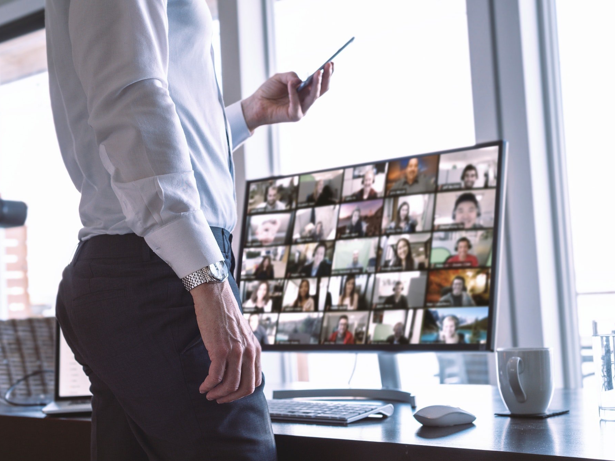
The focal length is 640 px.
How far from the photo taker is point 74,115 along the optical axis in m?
0.88

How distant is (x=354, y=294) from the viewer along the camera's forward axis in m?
1.40

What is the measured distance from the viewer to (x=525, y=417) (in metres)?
1.03

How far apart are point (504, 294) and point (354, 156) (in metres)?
0.74

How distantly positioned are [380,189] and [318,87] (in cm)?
31

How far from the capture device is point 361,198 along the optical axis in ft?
4.79

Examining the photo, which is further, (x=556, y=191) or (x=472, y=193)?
(x=556, y=191)

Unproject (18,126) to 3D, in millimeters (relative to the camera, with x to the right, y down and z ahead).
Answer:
(-1461, -527, 3213)

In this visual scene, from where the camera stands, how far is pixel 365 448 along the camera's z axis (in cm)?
89

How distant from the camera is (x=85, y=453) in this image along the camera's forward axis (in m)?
1.21

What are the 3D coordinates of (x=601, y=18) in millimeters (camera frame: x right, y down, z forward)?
(820, -591, 1799)

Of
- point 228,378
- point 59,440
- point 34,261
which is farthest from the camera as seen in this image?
point 34,261

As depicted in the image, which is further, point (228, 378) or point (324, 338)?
point (324, 338)

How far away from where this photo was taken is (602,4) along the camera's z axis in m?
1.80

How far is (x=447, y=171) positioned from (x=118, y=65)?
2.65ft

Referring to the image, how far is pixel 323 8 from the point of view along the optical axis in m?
2.28

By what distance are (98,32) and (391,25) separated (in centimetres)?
153

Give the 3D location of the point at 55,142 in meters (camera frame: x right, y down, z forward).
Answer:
(-1.19, -0.42, 3.01)

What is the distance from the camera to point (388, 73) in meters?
2.14

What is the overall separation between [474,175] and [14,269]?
256 cm

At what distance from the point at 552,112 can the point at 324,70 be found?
861 millimetres

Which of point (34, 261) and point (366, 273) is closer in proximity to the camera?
point (366, 273)

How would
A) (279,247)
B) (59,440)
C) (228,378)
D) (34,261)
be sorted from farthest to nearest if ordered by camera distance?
(34,261) → (279,247) → (59,440) → (228,378)
